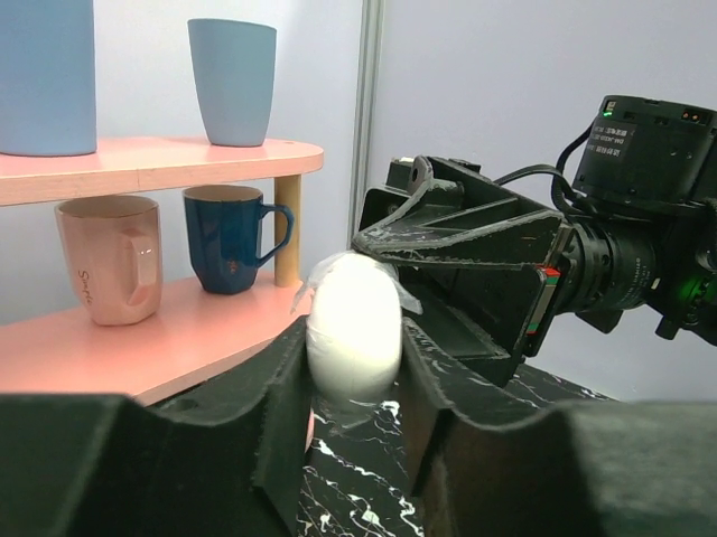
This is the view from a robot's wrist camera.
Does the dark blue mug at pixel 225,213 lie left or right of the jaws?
Left.

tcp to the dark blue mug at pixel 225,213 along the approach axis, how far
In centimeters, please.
24.8 cm.

